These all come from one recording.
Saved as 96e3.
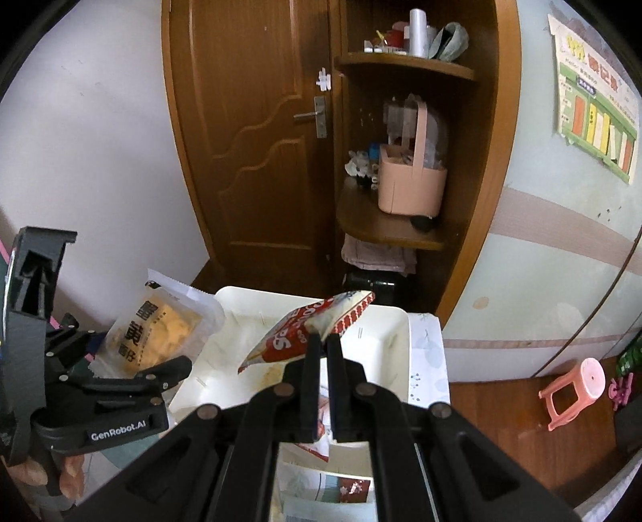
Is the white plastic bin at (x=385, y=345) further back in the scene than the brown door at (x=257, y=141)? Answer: No.
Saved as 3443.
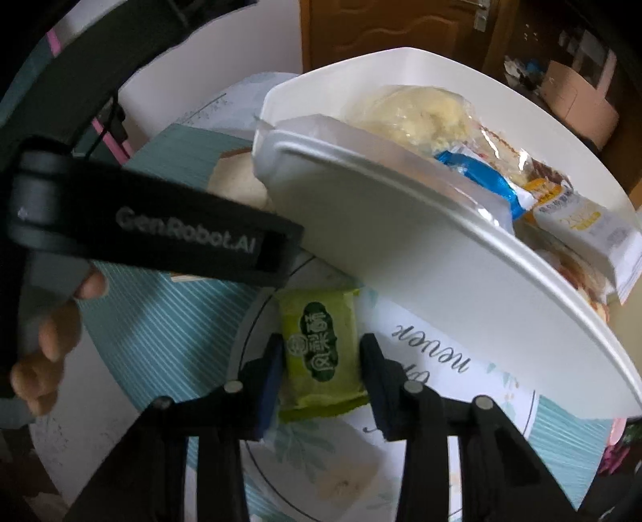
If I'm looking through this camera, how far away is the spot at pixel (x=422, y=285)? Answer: About 4 inches.
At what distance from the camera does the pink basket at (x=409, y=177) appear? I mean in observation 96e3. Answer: About 22 inches.
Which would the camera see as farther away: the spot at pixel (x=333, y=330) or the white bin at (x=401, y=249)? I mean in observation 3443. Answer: The spot at pixel (x=333, y=330).
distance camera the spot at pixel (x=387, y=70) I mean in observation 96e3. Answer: About 27 inches.
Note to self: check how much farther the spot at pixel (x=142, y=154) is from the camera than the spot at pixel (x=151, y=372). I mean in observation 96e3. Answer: About 28 inches.
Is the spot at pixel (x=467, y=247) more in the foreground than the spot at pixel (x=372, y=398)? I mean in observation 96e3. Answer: No.
